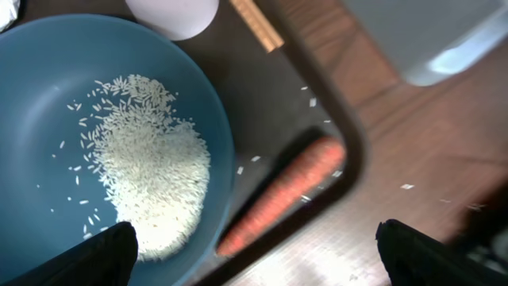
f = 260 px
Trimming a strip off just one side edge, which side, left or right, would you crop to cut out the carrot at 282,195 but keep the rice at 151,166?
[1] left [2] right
[2]
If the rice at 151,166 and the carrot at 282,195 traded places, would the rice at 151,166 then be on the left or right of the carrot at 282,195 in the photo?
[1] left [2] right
[2]
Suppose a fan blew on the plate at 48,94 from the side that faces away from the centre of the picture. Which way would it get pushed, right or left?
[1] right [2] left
[1]
